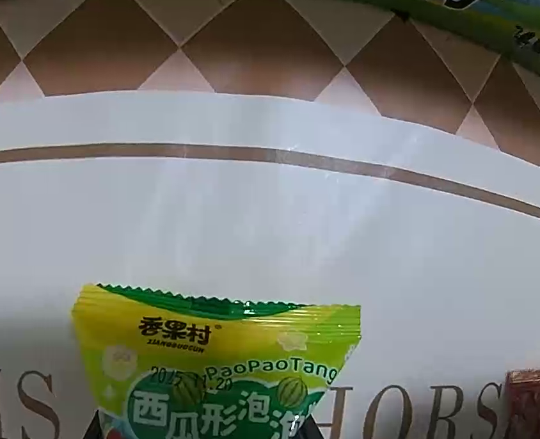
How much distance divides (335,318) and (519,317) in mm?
109

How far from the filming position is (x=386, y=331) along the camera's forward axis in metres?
0.13

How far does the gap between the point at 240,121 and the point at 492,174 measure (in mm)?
109

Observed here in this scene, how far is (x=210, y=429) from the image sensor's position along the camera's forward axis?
0.08m

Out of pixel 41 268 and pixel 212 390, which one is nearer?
pixel 212 390

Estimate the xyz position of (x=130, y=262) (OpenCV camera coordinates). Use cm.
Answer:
(-4.4, 1.3, 12.0)

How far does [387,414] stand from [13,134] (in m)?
0.17

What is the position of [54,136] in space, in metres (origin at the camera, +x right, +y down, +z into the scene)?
(-0.073, -0.033, 0.122)

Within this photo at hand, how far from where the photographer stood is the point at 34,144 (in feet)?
0.39

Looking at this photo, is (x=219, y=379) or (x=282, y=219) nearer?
(x=219, y=379)

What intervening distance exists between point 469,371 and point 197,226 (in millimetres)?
118

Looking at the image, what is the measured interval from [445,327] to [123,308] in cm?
11.4

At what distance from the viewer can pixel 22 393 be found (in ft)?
0.34

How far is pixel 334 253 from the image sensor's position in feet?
0.43

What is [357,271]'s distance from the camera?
0.431ft

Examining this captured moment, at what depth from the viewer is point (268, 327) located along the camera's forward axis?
3.26 inches

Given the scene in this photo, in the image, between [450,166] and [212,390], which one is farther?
[450,166]

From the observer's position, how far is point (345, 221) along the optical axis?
134 millimetres

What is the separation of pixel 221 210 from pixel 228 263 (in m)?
0.02

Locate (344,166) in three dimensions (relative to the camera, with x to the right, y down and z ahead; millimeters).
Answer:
(27, -19, 138)

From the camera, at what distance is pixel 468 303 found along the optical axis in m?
0.14
